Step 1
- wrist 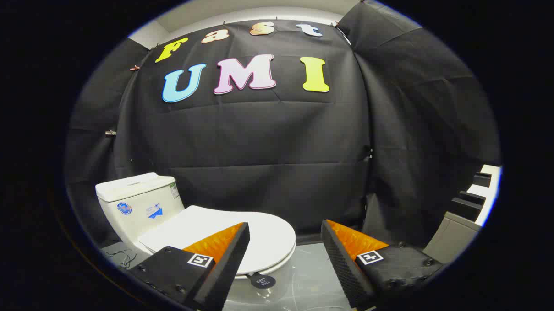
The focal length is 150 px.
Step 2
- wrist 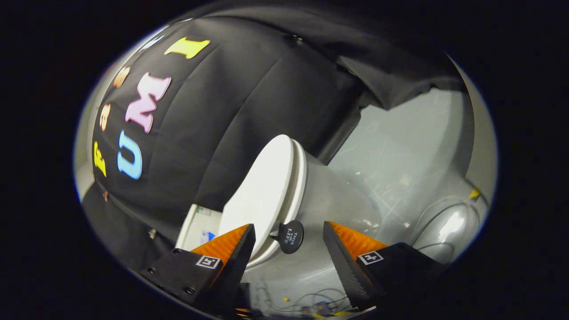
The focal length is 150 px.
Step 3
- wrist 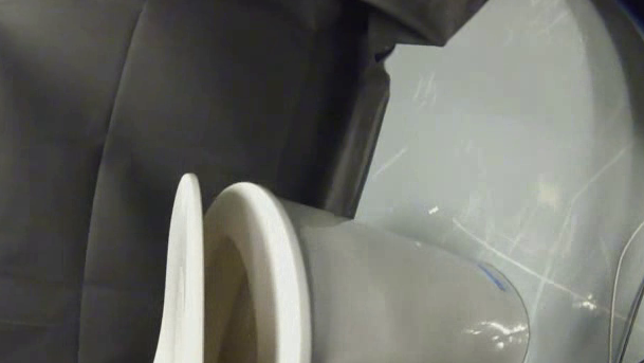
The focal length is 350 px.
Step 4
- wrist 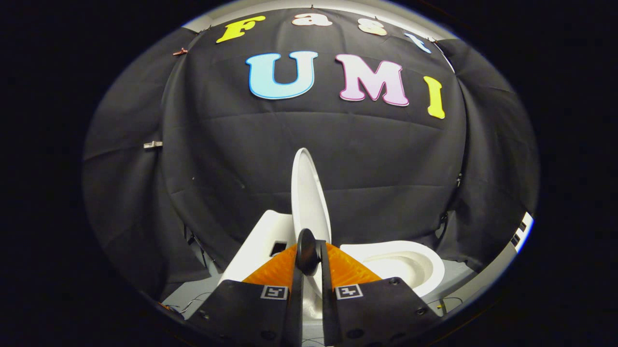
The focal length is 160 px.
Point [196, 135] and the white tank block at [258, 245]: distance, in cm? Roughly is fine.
66
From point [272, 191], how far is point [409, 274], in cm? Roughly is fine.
73
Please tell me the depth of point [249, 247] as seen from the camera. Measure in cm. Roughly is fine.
29
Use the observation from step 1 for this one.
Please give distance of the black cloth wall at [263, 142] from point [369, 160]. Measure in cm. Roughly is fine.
66
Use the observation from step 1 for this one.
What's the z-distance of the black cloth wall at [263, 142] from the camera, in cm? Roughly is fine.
77
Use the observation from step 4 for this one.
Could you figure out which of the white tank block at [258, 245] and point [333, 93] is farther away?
point [333, 93]
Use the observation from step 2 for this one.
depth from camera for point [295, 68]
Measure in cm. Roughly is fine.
57
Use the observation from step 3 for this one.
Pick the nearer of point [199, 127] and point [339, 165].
point [199, 127]
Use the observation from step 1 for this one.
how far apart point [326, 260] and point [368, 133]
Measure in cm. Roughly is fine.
85
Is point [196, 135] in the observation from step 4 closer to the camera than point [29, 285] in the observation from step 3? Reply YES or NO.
NO
